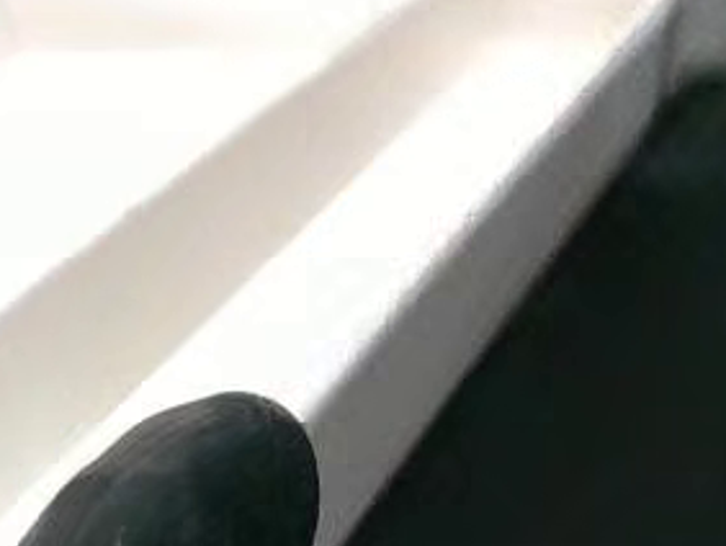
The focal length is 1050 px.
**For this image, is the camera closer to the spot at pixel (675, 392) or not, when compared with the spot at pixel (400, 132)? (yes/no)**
Yes.

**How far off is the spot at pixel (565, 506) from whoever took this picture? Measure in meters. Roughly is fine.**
0.17 metres.

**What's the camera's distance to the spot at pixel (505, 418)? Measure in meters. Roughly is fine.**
0.18 metres.

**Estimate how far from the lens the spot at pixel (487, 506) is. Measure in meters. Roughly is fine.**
0.17 metres.

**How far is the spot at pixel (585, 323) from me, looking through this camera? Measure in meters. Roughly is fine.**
0.20 metres.

